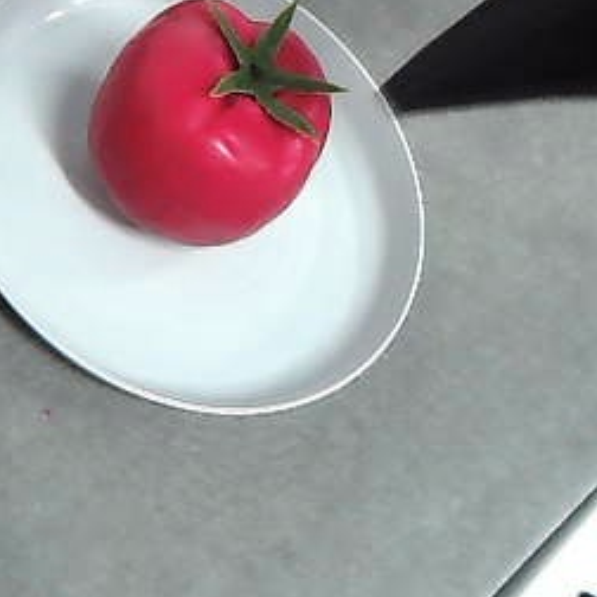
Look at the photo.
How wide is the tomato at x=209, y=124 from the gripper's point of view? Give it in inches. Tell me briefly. 2.9in
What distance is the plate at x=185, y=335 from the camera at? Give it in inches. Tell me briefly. Close to 14.9in.
